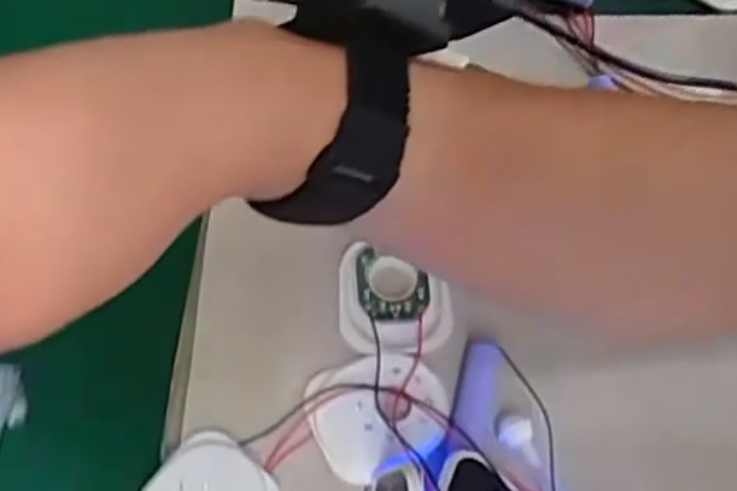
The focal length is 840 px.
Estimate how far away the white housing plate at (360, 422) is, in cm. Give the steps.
Edges: (317, 445), (441, 382)
Real size ≈ 5.7 cm
Size in the image = √((441 − 317)² + (445 − 382)²) = 139 px
Depth = focal length × real size / size in the image = 840 × 5.7 / 139 = 34.4 cm
